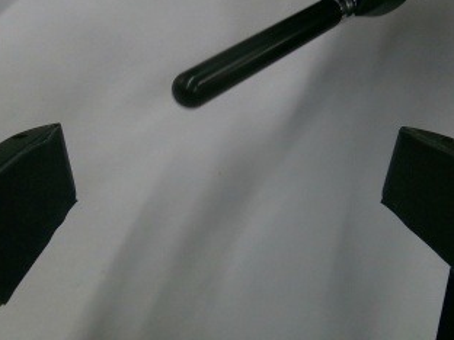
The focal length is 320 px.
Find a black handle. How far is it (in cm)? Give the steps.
Position in the image: (220, 73)
Edges: (250, 38), (264, 65)
Apparent span = sqrt((264 - 250)^2 + (65 - 38)^2) = 30 px
Physical span: about 1.0 cm
Depth = focal length * physical span / apparent span = 320 * 1.0 / 30 = 10.7 cm
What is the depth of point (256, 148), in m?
0.168
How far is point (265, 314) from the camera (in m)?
0.138
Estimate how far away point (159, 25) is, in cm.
19.1
